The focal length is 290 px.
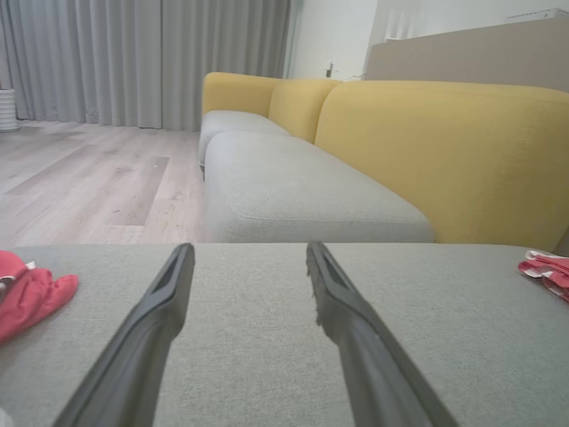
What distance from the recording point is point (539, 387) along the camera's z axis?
0.892 feet

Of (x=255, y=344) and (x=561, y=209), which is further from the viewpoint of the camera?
(x=561, y=209)

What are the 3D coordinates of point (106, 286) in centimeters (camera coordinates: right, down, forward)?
(-20.3, 8.4, 30.4)

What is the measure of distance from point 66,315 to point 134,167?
188.3 centimetres

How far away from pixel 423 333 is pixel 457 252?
284mm

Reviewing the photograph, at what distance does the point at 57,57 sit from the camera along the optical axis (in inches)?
111.88

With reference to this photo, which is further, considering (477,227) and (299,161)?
(299,161)

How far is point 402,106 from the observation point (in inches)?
40.41

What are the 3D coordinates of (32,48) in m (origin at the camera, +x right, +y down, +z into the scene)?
(-2.655, -1.773, 2.735)

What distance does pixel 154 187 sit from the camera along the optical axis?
1.60 m

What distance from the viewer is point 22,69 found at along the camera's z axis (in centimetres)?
277.3

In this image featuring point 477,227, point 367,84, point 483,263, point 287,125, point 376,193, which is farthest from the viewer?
point 287,125

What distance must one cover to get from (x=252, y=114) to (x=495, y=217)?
7.051 feet

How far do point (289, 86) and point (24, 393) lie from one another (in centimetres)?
234.7

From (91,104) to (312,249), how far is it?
3968mm

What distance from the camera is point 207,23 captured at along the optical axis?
3.17 meters

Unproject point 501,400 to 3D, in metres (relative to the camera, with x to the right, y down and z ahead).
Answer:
(0.185, 0.160, 0.253)

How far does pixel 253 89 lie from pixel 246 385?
9.240 ft

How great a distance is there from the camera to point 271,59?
11.524 ft

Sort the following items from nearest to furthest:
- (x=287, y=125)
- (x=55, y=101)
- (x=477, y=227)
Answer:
1. (x=477, y=227)
2. (x=287, y=125)
3. (x=55, y=101)

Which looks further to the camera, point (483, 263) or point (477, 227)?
point (477, 227)

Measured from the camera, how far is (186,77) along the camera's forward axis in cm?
331.7

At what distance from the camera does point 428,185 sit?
0.88 m
